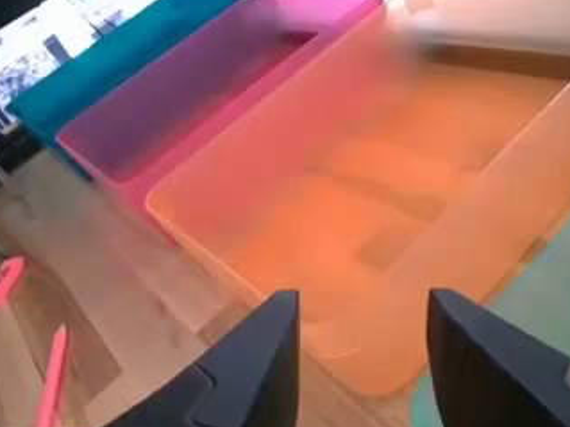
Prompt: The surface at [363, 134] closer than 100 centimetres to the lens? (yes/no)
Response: Yes.

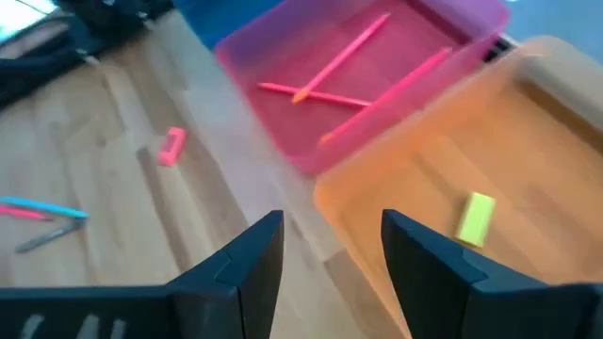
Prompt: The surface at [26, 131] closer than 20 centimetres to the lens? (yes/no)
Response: No.

